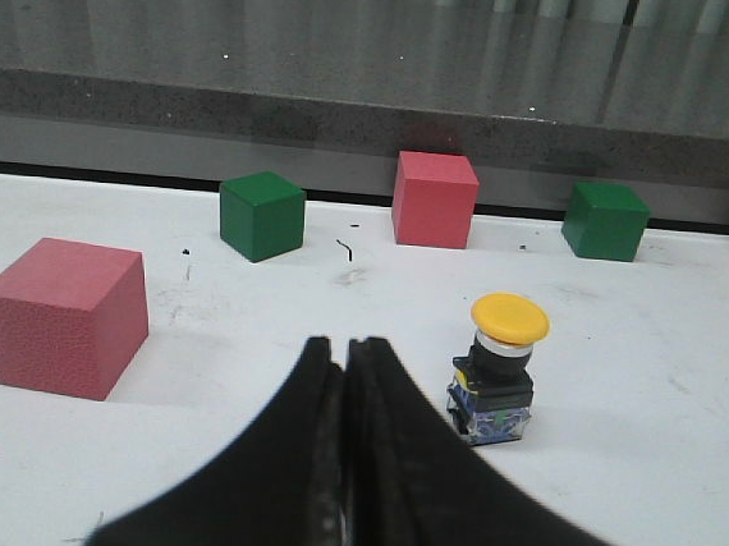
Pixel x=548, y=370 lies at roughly 15.8 inches from the camera.
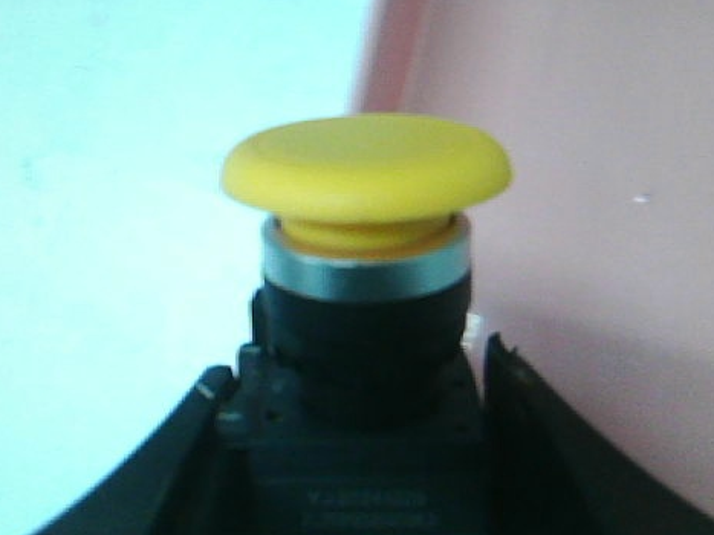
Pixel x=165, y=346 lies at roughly 13.0 inches from the camera.
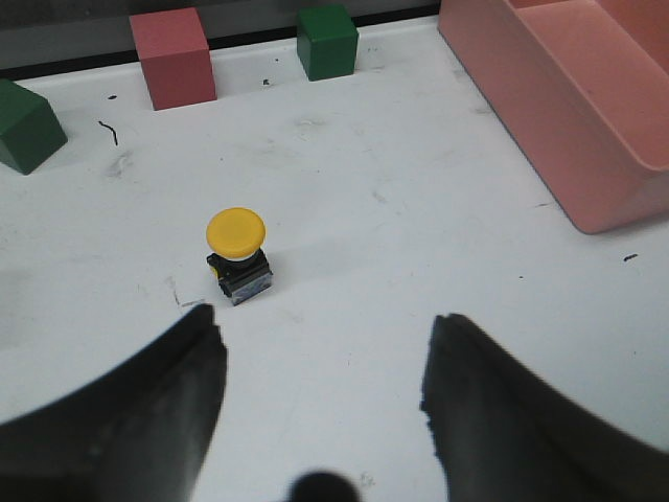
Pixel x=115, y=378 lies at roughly 3.4 inches from the camera.
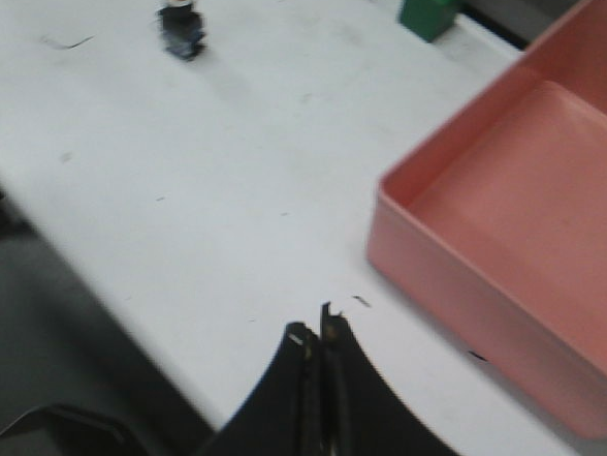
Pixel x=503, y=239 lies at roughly 17.2 inches from the camera.
